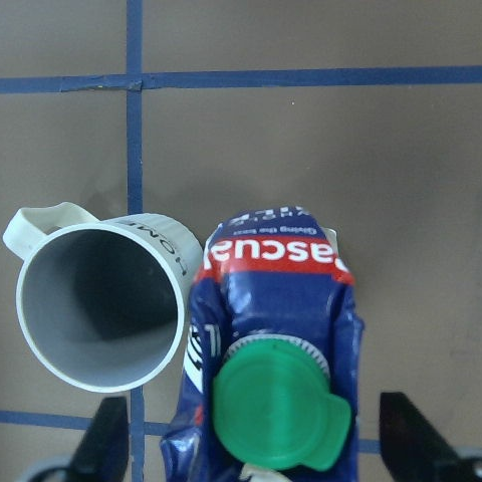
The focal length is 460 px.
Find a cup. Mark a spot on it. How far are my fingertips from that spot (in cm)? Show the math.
Where the fingertips would meet: pixel (252, 412), depth ≈ 16.0 cm
Cup: pixel (104, 285), depth ≈ 29.9 cm
Ahead = object depth − fingertip depth = 29.9 − 16.0 = 13.9 cm
Right of the fingertips ≈ -8.5 cm
Down from the fingertips ≈ -2.9 cm
Total distance = √(ahead² + right² + down²) = √(13.9² + (-8.5)² + (-2.9)²) = 16.5 cm
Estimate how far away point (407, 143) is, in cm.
28.0
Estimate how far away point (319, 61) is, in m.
0.280
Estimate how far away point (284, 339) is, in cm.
13.0
